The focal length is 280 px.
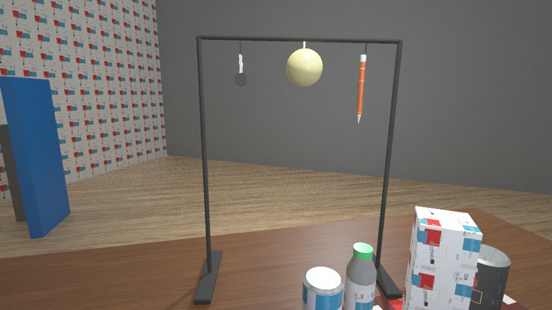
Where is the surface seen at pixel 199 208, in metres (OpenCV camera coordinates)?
(-0.699, 0.486, 2.523)

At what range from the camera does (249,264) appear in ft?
2.018

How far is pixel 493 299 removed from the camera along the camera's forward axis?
42.9 centimetres

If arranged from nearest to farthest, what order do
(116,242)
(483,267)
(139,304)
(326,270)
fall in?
(326,270), (483,267), (139,304), (116,242)

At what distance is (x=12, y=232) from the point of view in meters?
2.059

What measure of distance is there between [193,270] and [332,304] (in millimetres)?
355

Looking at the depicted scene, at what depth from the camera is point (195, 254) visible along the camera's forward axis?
0.650 meters

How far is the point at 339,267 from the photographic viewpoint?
0.608 meters

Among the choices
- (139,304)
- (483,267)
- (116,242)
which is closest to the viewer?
(483,267)

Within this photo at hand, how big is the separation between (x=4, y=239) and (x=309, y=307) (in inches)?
101.06

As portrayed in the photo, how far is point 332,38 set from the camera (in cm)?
47.8

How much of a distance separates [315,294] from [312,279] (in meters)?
0.020

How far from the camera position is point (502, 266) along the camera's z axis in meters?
0.418

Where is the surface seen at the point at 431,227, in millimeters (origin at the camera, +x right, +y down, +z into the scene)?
(209, 97, 371)

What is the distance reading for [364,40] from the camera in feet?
1.579

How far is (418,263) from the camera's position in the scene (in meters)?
0.387

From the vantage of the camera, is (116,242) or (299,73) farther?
(116,242)

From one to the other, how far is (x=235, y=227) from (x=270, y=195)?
0.749 meters

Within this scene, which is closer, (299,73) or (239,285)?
(299,73)

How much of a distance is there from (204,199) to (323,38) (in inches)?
14.30

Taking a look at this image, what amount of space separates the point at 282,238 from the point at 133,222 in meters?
1.925

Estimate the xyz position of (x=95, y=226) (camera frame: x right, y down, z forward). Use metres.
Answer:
(-1.415, 0.557, 2.167)
